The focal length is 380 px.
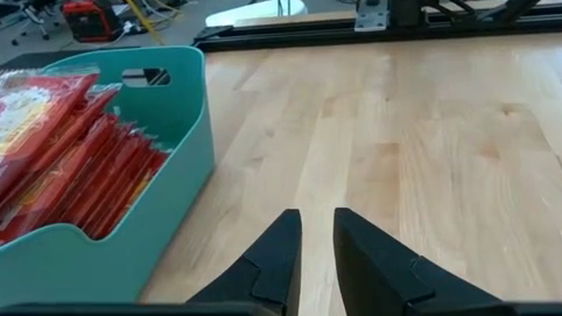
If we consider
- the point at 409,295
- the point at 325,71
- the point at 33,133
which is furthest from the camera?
the point at 325,71

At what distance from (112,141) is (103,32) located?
4.001 metres

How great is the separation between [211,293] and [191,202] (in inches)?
12.04

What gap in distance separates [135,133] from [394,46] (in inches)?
16.75

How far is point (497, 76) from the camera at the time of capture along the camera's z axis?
0.480 meters

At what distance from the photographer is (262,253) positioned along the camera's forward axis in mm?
76

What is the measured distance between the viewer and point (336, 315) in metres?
0.259

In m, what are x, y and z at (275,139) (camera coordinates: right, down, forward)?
(-0.006, -0.022, 0.443)

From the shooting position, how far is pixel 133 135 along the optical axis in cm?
36.8

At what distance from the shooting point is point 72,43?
3.849m

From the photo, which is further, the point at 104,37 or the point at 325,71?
the point at 104,37

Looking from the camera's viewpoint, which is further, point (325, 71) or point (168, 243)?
point (325, 71)

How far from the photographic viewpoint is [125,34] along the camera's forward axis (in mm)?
3851

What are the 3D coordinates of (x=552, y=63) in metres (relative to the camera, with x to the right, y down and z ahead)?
(0.351, -0.122, 0.485)

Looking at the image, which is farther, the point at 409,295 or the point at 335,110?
the point at 335,110

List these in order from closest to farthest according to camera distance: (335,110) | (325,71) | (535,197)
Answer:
(535,197), (335,110), (325,71)

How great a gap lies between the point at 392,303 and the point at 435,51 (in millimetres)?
574

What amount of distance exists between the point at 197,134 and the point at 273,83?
0.238 meters

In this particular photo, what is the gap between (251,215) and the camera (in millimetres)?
351

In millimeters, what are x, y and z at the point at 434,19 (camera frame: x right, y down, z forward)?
(253, -229, 625)

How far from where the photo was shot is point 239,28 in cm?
73.7

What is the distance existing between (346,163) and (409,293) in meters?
0.331

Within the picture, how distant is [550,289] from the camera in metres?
0.249
